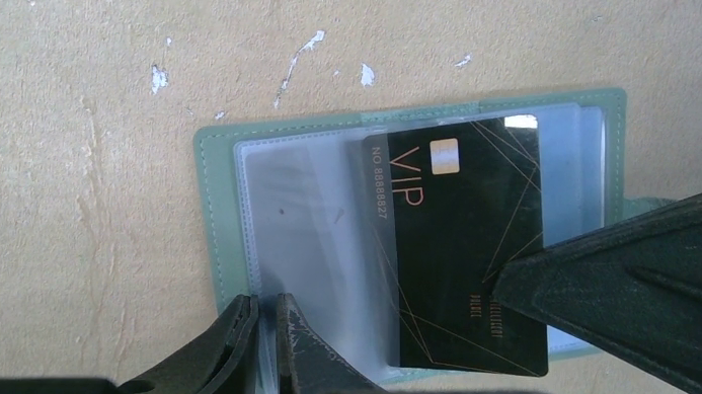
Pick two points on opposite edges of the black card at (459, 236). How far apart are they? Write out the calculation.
Real size ≈ 8.4 cm
Edge pixels: (451, 125), (469, 370)
Size in pixels = sqrt((469 - 451)^2 + (370 - 125)^2) = 246 px
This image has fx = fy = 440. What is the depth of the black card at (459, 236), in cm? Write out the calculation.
Depth = focal length * real size / size in pixels = 440 * 8.4 / 246 = 15.0 cm
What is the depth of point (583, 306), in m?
0.126
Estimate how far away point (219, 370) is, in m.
0.083
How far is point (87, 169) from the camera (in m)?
0.144
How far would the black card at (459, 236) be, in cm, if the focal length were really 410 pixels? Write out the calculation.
Depth = focal length * real size / size in pixels = 410 * 8.4 / 246 = 14.0 cm
